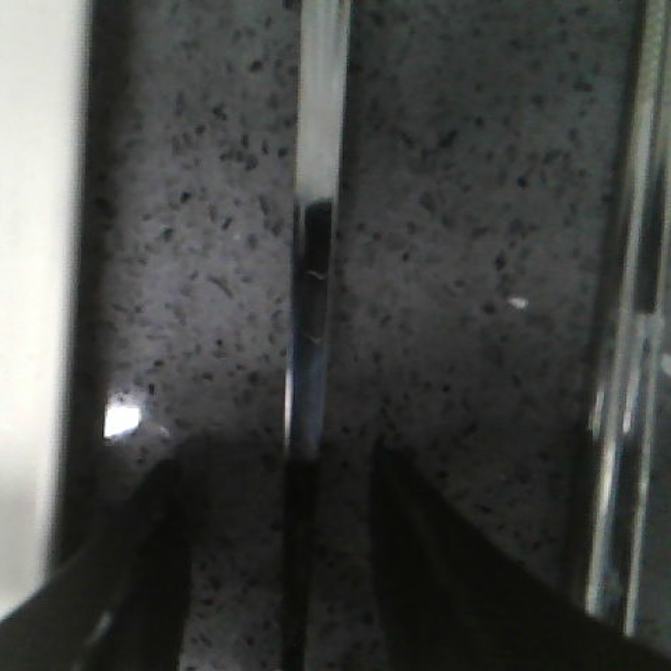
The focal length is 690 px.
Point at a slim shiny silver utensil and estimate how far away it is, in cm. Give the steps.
Position in the image: (624, 404)
Edge pixels: (601, 311), (662, 317)
Size in pixels = √((662 − 601)² + (317 − 311)²) = 61 px
Real size ≈ 1.1 cm
Depth = focal length × real size / size in pixels = 690 × 1.1 / 61 = 12.4 cm
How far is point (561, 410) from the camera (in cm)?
12.4
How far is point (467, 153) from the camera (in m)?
0.12
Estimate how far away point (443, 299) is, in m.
0.12
